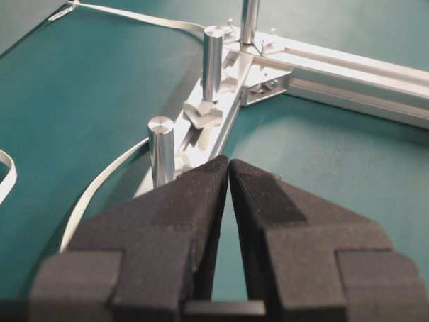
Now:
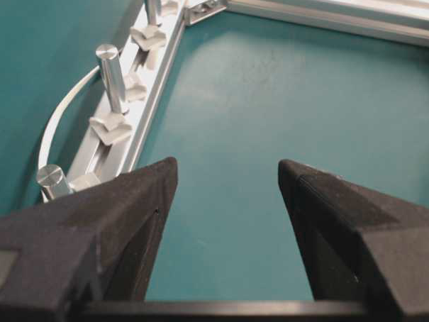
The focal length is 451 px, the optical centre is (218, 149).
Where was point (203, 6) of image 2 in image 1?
[261, 86]
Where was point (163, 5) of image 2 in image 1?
[222, 81]
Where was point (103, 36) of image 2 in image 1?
[151, 111]
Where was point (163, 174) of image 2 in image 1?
on the gripper
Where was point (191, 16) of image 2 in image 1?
[248, 96]
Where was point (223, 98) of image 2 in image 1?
hidden
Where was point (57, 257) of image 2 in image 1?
on the gripper
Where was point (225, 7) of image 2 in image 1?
[284, 90]
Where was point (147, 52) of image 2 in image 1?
[200, 130]
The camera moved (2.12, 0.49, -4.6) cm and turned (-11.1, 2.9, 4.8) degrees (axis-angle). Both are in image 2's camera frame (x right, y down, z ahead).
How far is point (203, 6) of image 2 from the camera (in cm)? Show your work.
Match in image 1: (261, 86)
Lens distortion: small
Without the rotation = (261, 86) rotated by (11.1, -2.9, -4.8) degrees = (230, -9)
Parallax in x = 230 - 203 = 27 px
Pixels from centre = 230 - 218 = 12 px
Depth = (focal length × move right - pixels from centre × move ahead) / parallax = (451 × 2.12 - 12 × (-4.6)) / 27 = (956.12 - (-55.2)) / 27 = 1011.32 / 27 = 37.5 cm
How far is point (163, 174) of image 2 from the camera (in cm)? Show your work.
Match in image 1: it moves with the camera, so can't triangulate
Depth ≈ 13.9 cm
